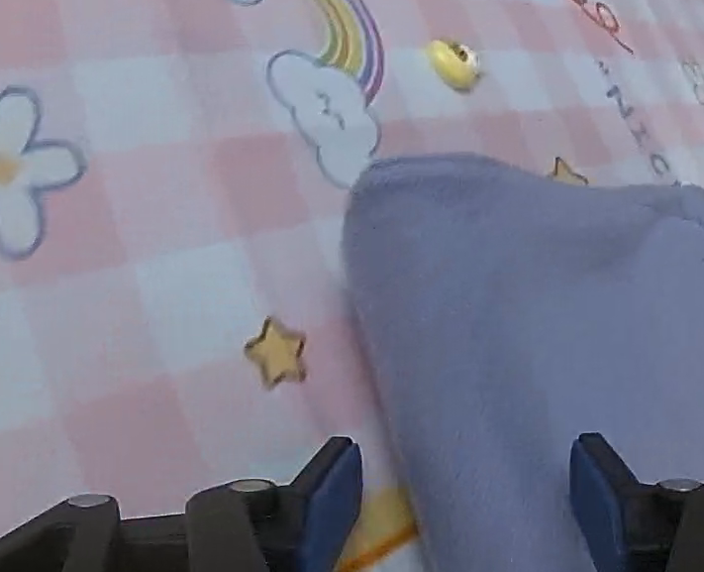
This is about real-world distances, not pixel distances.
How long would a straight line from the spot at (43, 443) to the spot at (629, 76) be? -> I'd say 30.3 cm.
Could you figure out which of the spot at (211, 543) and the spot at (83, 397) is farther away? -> Looks like the spot at (83, 397).
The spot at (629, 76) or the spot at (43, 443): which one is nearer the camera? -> The spot at (43, 443).
